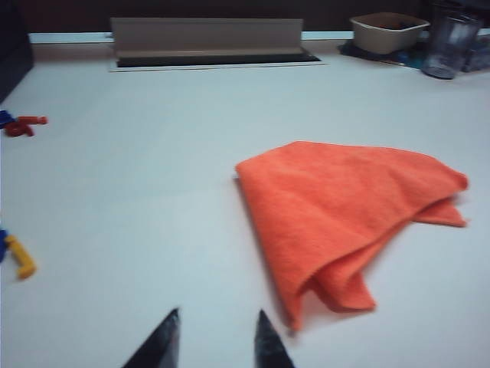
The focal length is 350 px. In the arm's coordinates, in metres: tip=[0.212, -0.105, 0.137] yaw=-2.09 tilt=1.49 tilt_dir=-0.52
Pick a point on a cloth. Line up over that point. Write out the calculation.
Cloth: at (344, 211)
Going straight down, the gripper lands: below the image
Offset right in the image ≈ 0.088 m
Offset up in the image ≈ 0.171 m
Image right, in the arm's axes = (cos(yaw), sin(yaw)) = (cos(-2.09), sin(-2.09)) = (-0.496, -0.868)
Image up, in the arm's axes = (-sin(yaw), cos(yaw)) = (0.868, -0.496)
Move = offset right · image right + offset up · image up = 0.088 · (-0.496, -0.868) + 0.171 · (0.868, -0.496) = (0.105, -0.161) m
Goal = tip + move = (0.212, -0.105) + (0.105, -0.161) = (0.317, -0.266) m
Length of the move = √(0.105² + (-0.161)²) = 0.192 m
Lined up before moving (within 0.02 m)? 0.192 ≥ 0.02, so no
